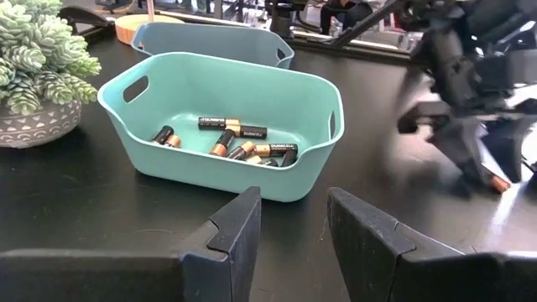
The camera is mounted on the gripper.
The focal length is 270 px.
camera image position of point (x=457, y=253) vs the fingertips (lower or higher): lower
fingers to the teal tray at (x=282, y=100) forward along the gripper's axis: 237 millimeters
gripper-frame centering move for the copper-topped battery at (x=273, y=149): 8 millimeters left, 49 millimeters down
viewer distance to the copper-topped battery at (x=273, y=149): 322 millimeters
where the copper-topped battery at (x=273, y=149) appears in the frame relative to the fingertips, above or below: above
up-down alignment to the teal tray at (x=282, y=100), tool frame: 5 millimeters up
